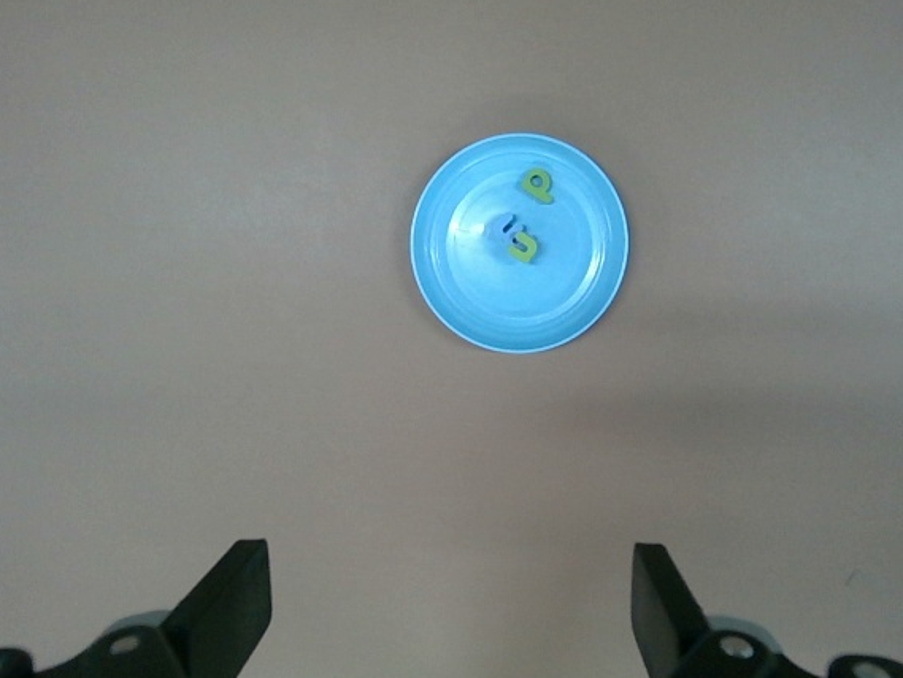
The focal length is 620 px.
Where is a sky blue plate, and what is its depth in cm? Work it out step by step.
Position in the image: (453, 275)
Edges: (410, 243), (629, 243)
Span in the image = 629 - 410 = 219 px
True span ≈ 20.3 cm
Distance from the camera = focal length × true span / span in the image = 620 × 20.3 / 219 = 57.5 cm
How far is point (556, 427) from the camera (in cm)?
61.8
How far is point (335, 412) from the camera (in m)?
0.622
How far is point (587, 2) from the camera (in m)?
0.556
